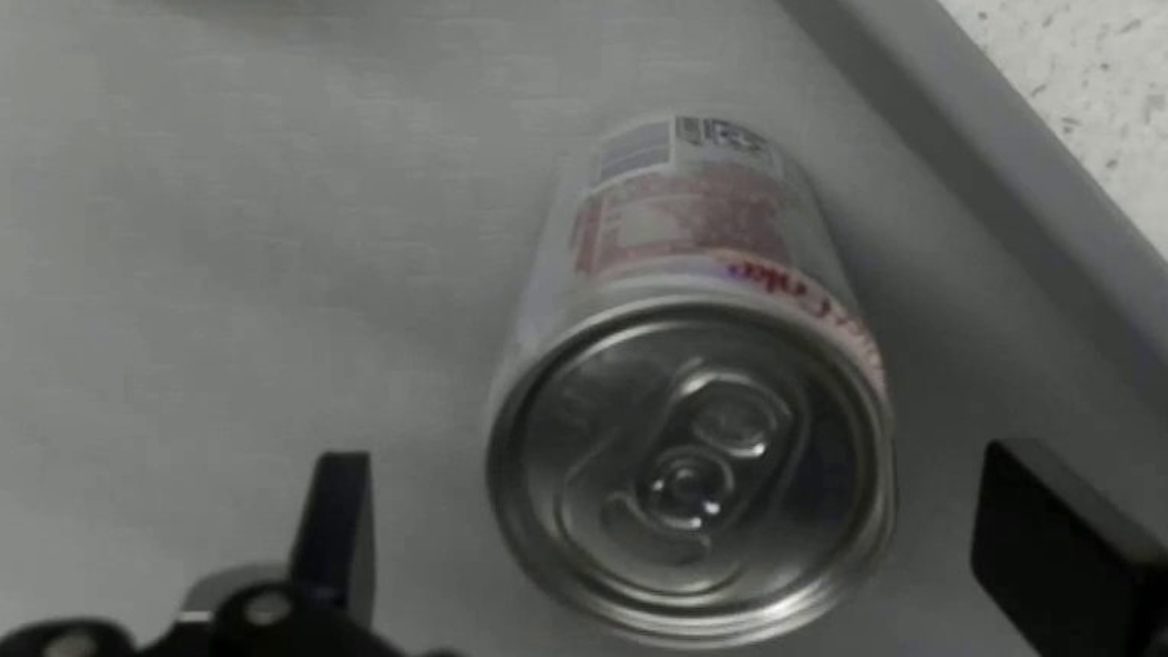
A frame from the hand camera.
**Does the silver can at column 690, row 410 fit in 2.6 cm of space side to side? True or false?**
False

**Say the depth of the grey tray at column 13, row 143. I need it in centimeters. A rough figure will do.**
Close to 25 cm.

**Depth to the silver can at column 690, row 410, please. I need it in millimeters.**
139 mm.

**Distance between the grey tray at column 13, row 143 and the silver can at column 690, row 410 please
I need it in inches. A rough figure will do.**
7 in or so.

